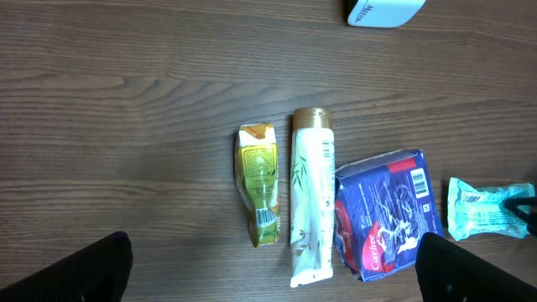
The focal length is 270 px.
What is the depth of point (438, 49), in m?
0.399
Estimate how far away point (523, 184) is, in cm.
39.9
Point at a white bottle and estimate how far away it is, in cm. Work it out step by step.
Location: (312, 153)
Opposite edges: (312, 107), (312, 281)
Size in pixels = 281 - 107 = 174 px
Actual size ≈ 19.5 cm
Distance from the camera = focal length × actual size / size in pixels = 270 × 19.5 / 174 = 30.3 cm
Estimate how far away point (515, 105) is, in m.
0.417
